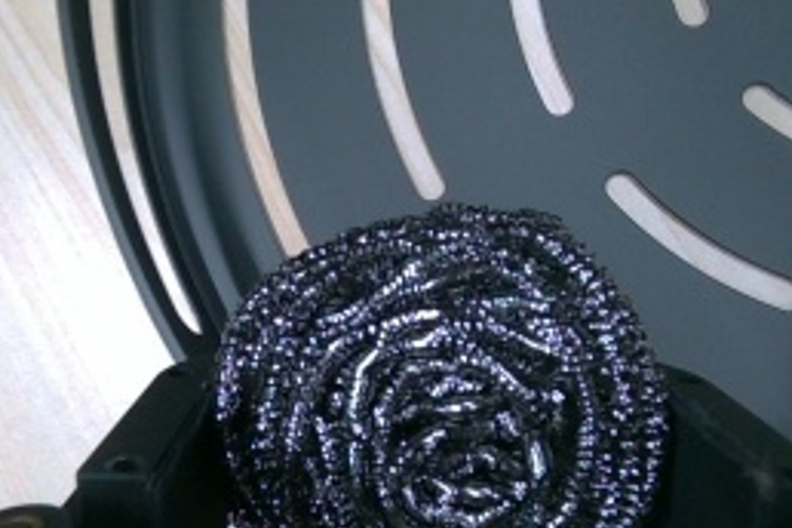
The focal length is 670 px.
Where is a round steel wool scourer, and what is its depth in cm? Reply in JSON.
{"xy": [443, 403], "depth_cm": 6.5}
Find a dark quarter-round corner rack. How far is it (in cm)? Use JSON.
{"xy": [655, 142], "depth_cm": 17.3}
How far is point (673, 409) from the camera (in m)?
0.079
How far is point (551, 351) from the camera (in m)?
0.065
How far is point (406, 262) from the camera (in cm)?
6.8
